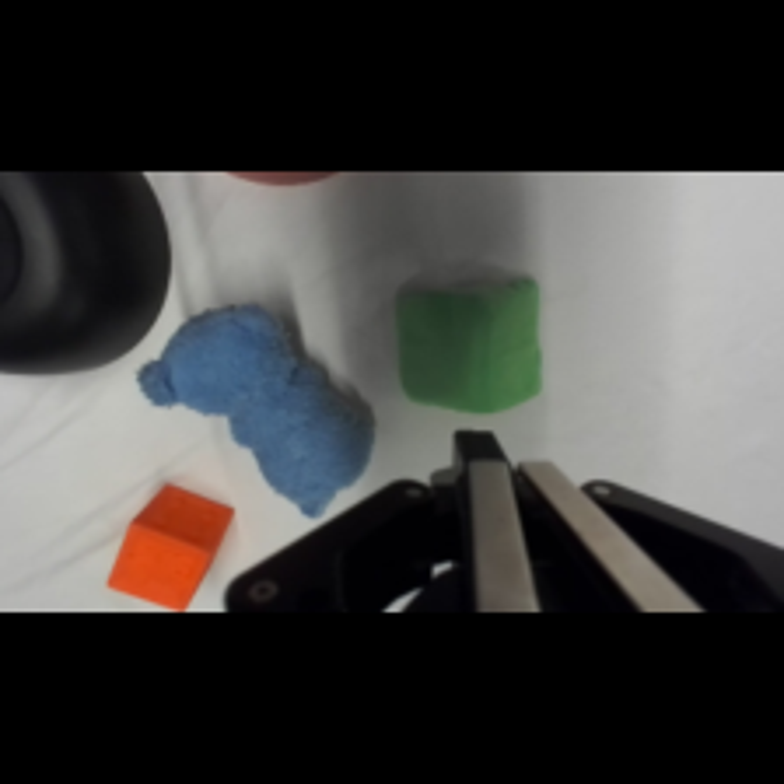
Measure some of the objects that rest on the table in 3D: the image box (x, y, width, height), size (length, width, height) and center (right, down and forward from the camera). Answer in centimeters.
blue plush toy: [140, 308, 234, 210], [13.2, 7.1, 7.7], [-7.1, 0.8, 27.0] cm
green block: [399, 280, 143, 133], [10.0, 8.0, 4.8], [5.5, -2.9, 28.1] cm
orange cube: [108, 486, 126, 126], [5.9, 5.7, 5.1], [-15.5, 10.9, 30.7] cm

